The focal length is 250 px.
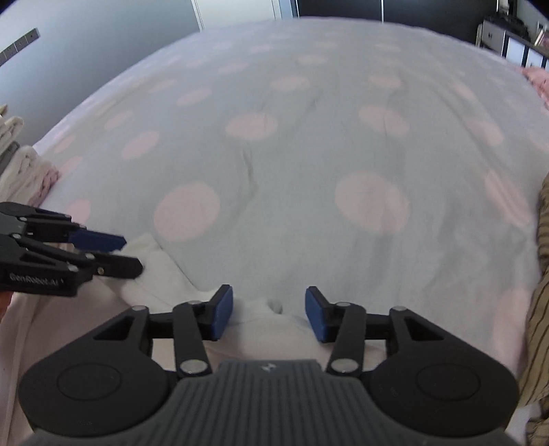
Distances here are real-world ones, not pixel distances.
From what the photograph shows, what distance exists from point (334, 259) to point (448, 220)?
116 millimetres

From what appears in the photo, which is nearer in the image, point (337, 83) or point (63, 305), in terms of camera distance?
point (63, 305)

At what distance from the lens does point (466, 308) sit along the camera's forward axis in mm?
144

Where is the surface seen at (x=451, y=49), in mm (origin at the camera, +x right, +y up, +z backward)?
(592, 596, -516)

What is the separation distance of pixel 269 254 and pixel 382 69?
45.2cm

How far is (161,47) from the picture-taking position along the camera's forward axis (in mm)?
1641

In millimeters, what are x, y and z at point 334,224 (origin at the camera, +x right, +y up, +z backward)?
(53, 6, -208)

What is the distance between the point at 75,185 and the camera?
31.8cm

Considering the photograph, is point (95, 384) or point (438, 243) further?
point (438, 243)

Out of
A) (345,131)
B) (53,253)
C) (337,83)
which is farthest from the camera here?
(337,83)

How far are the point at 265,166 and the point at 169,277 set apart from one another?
14.9cm

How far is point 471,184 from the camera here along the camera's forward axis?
0.21 metres

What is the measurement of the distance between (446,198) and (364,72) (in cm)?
32.4

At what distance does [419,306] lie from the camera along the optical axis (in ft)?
0.51

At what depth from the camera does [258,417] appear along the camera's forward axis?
0.04 meters

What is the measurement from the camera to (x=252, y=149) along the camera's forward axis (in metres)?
0.28

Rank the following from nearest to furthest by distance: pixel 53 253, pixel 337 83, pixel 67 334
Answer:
pixel 53 253 < pixel 67 334 < pixel 337 83

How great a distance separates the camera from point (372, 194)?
220 mm

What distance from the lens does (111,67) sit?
133.3 cm

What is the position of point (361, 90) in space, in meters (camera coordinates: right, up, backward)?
(0.146, 0.226, -0.346)

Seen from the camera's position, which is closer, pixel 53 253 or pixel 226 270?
pixel 53 253

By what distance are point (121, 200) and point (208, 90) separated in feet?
0.91

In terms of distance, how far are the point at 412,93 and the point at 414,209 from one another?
26.3 cm
